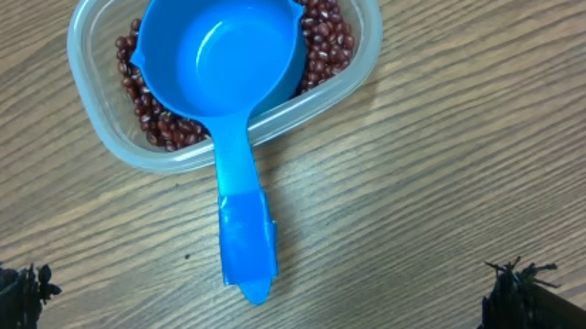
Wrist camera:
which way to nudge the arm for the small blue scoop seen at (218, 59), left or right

Left.

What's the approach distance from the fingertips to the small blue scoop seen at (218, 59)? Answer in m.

0.201 m.

